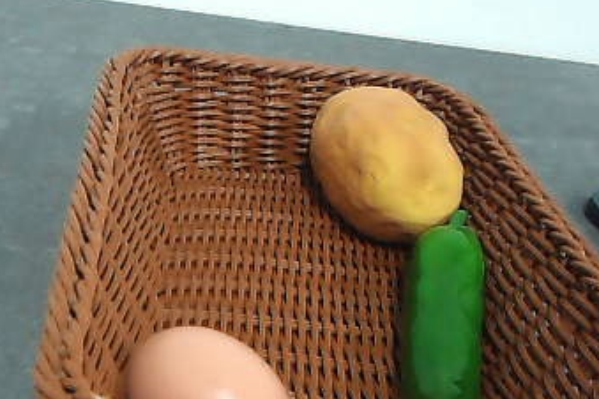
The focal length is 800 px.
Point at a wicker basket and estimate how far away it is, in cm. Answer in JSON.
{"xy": [135, 173], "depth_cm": 35.1}
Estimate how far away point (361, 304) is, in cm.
34.3
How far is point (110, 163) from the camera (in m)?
0.314
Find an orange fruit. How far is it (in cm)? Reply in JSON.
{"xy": [386, 163], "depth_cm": 35.7}
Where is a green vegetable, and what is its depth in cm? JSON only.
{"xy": [444, 323], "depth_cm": 29.7}
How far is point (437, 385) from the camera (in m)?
0.271
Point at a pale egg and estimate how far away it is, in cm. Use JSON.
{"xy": [211, 385], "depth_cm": 23.5}
